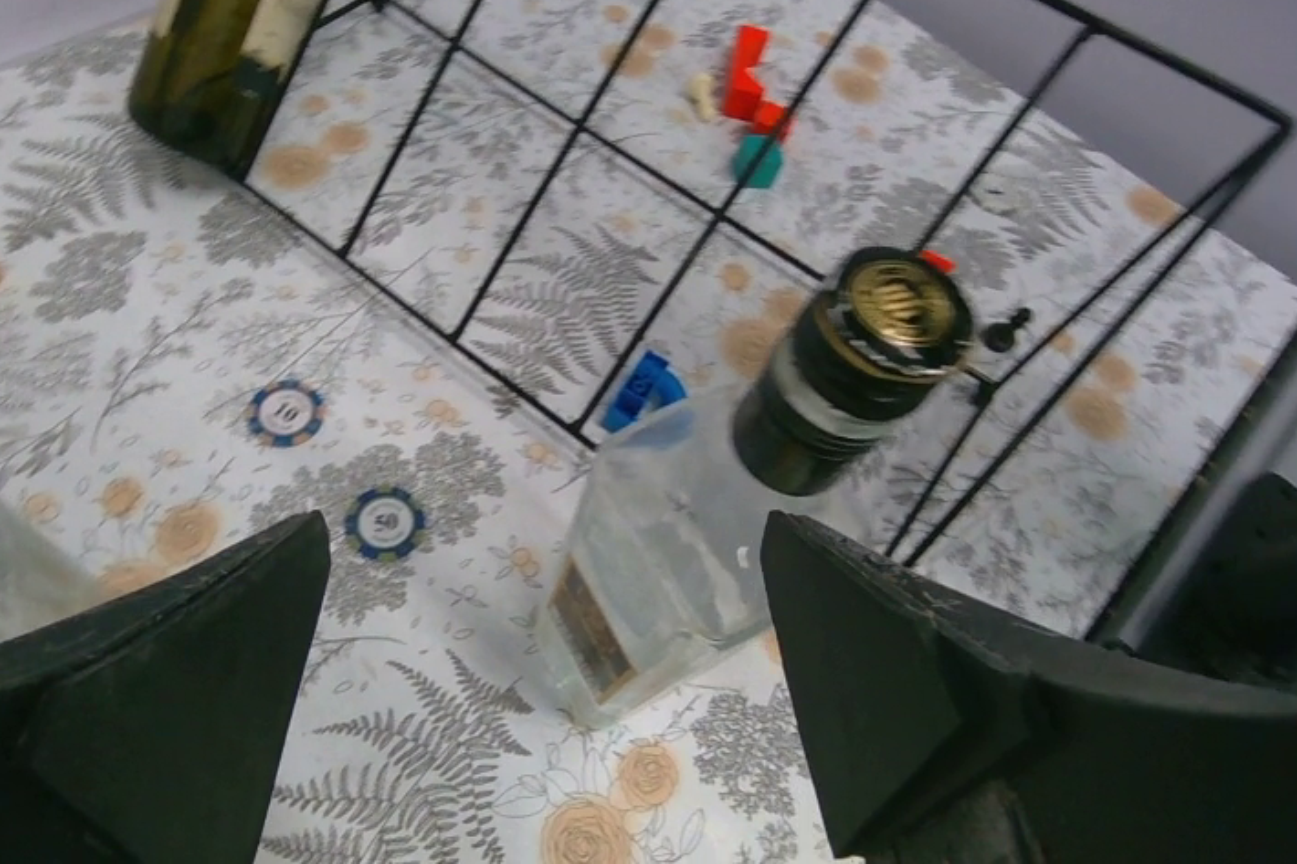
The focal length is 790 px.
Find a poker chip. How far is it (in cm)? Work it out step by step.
Position in the image: (386, 517)
Endpoints: (346, 524), (424, 524)
Apparent span = 424 - 346 = 78 px
True span ≈ 3.9 cm
Distance = focal length * true span / apparent span = 790 * 3.9 / 78 = 39.5 cm
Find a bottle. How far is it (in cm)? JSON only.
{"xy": [229, 31], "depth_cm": 42.2}
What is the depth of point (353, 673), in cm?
36.4
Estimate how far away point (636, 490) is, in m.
0.206
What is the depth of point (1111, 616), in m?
0.425
